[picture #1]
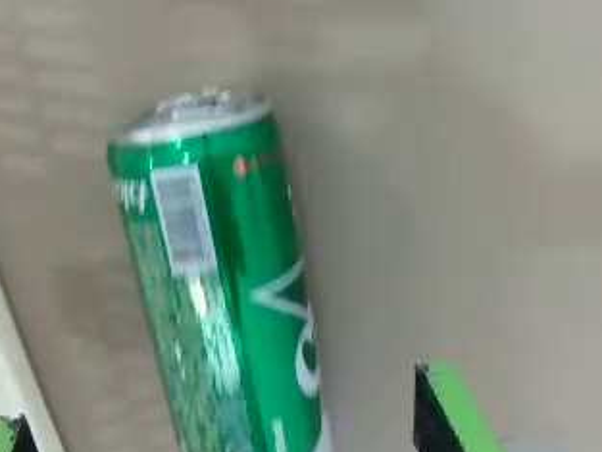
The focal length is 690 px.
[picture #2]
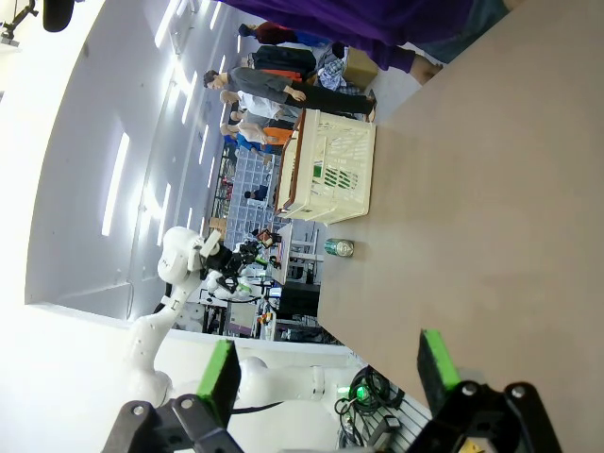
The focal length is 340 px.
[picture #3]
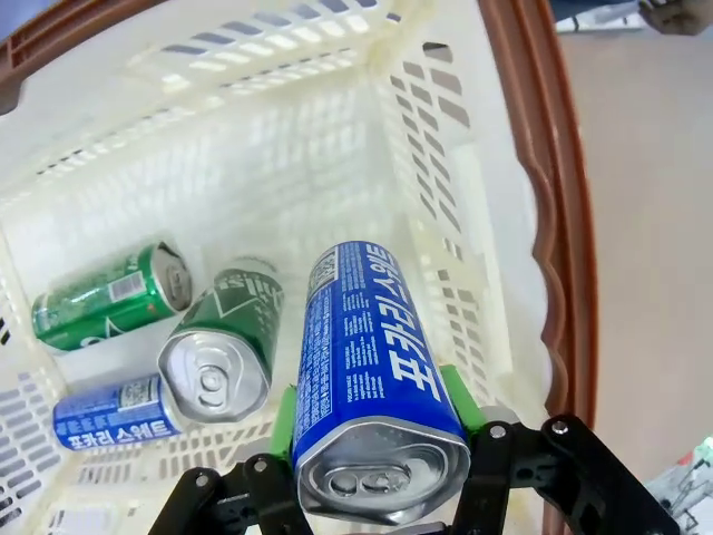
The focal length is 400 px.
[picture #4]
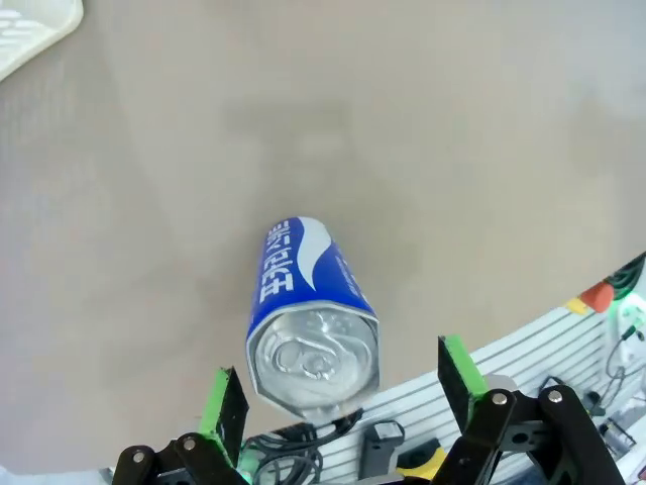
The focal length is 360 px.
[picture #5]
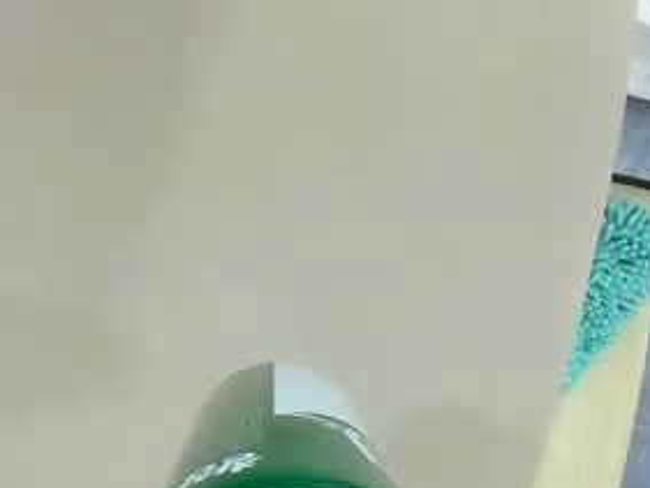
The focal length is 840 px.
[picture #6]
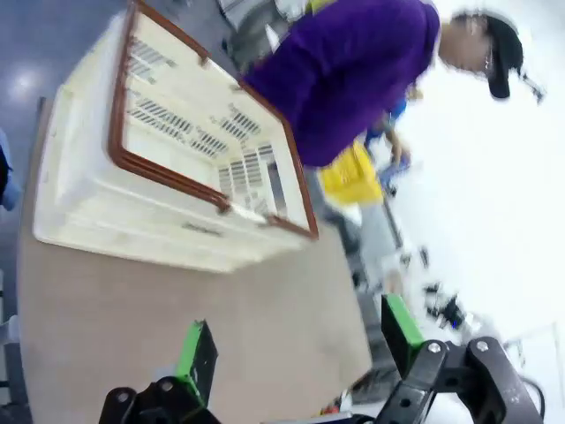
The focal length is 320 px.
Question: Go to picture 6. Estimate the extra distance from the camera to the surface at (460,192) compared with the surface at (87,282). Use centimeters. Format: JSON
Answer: {"answer_cm": 385.0}

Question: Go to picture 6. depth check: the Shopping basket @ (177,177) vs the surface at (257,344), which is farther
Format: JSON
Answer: {"answer": "surface at (257,344)"}

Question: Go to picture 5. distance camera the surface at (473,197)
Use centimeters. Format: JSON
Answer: {"answer_cm": 39.0}

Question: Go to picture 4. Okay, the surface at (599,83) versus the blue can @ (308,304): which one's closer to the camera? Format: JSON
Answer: {"answer": "blue can @ (308,304)"}

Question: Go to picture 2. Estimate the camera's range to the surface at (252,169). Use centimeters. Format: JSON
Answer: {"answer_cm": 586.8}

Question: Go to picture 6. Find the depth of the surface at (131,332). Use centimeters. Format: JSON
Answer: {"answer_cm": 37.0}

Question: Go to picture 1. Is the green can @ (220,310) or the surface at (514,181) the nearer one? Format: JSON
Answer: {"answer": "green can @ (220,310)"}

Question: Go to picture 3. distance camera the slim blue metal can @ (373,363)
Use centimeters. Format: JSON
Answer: {"answer_cm": 11.9}

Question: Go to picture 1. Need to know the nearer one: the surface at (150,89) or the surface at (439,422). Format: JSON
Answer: {"answer": "surface at (439,422)"}

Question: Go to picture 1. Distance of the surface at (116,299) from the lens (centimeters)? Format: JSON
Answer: {"answer_cm": 24.2}

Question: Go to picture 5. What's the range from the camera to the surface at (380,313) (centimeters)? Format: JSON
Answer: {"answer_cm": 38.7}

